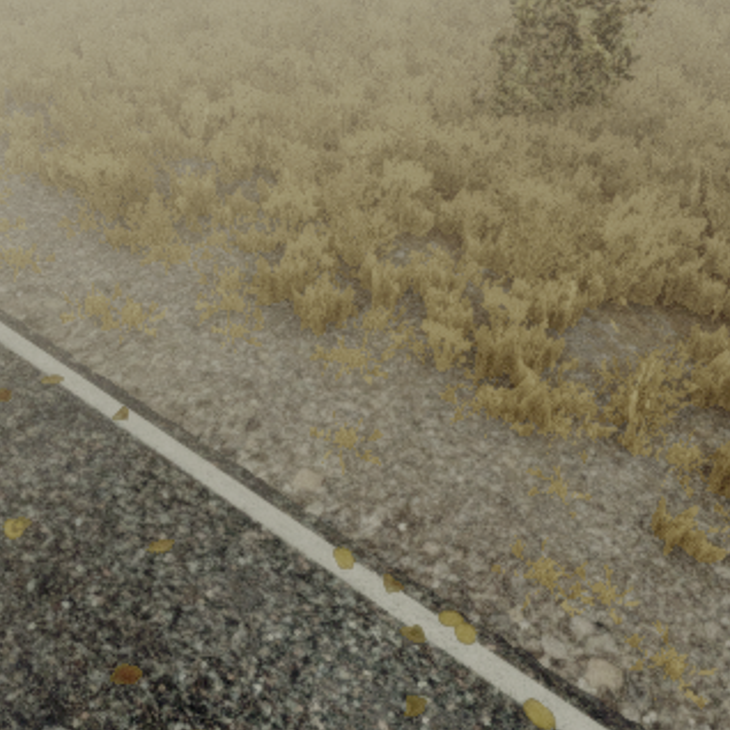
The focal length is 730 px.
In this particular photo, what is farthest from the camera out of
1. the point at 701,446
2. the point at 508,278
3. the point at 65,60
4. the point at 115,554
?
the point at 65,60

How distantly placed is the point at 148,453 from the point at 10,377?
1.36 metres

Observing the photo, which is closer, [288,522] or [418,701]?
[418,701]

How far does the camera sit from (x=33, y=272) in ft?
21.1

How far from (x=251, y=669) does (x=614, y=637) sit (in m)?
2.03

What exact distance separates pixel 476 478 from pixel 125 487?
2.33m

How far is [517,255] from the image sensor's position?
21.9 feet

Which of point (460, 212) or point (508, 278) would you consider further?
point (460, 212)

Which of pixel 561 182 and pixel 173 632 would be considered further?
pixel 561 182

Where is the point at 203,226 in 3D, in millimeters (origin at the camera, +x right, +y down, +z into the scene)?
(-1654, -1387, 7232)

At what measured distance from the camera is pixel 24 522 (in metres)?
4.17

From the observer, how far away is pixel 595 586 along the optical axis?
4.53 m

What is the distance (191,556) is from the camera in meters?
4.20

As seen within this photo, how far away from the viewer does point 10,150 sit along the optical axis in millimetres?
7732

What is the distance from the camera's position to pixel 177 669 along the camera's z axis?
3.66 meters

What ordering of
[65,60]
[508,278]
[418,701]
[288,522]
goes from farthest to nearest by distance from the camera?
[65,60] → [508,278] → [288,522] → [418,701]

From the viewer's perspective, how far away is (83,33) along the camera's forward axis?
1059cm

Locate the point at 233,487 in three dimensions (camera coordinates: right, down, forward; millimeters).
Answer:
(-871, 800, 4653)

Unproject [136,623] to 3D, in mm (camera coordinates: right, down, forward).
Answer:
(-1251, 1415, 3810)

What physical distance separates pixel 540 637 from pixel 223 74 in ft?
26.3

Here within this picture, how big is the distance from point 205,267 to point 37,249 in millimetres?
1705

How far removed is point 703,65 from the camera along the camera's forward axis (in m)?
10.8

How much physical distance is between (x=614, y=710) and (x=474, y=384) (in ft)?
8.07
